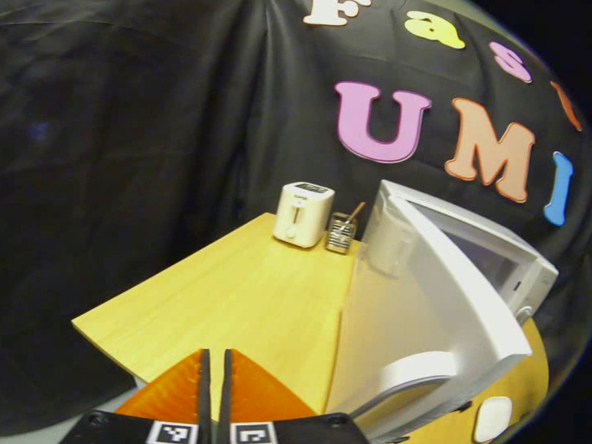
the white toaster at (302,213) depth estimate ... 640 mm.
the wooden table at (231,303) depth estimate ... 386 mm.
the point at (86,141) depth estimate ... 346 mm.
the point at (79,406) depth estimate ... 396 mm.
